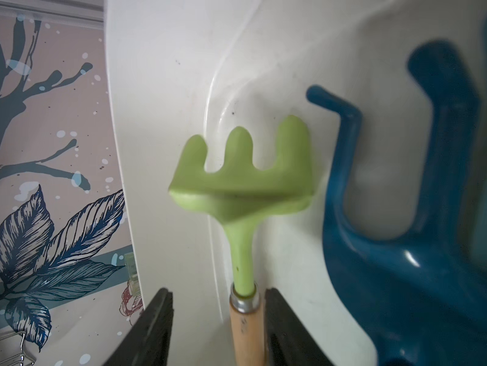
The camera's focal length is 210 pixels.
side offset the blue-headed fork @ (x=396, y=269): Right by 2.5 in
